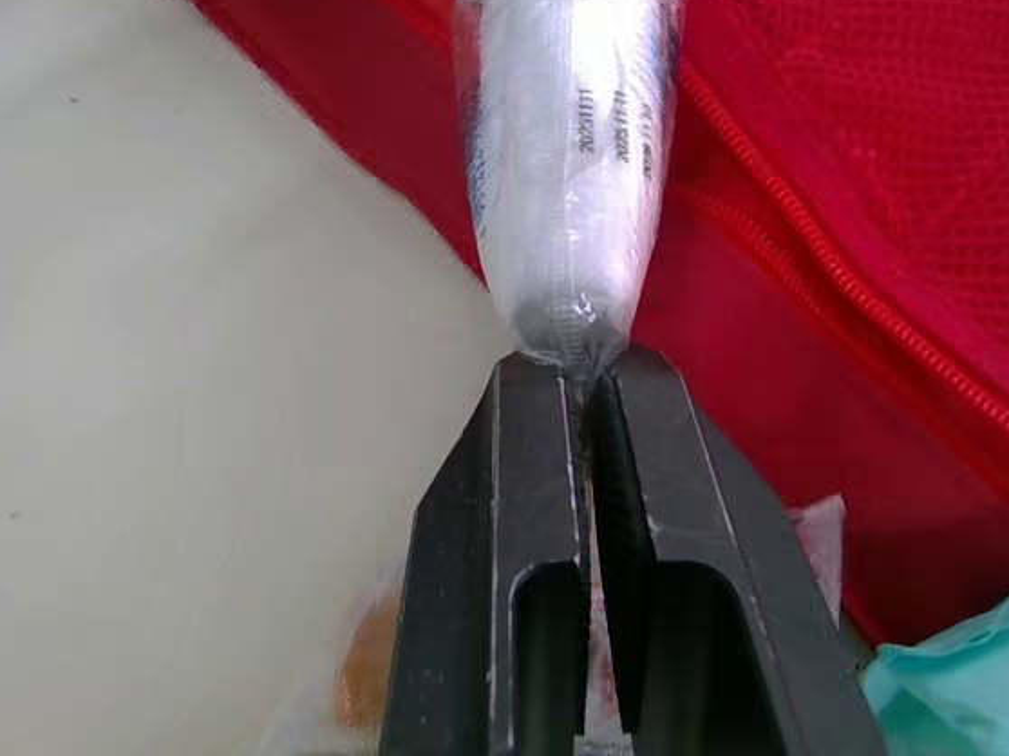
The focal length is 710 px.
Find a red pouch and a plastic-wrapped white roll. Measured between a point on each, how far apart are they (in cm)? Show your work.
Red pouch: at (859, 284), depth ≈ 10.7 cm
Plastic-wrapped white roll: at (566, 46), depth ≈ 9.5 cm
Difference across the image ≈ 5.6 cm
Depth difference = 10.7 - 9.5 = 1.2 cm
Distance = √(difference across the image² + depth difference²) = √(5.6² + 1.2²) = 5.7 cm
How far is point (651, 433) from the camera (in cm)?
6.9
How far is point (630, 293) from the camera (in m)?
0.088
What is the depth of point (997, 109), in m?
0.132
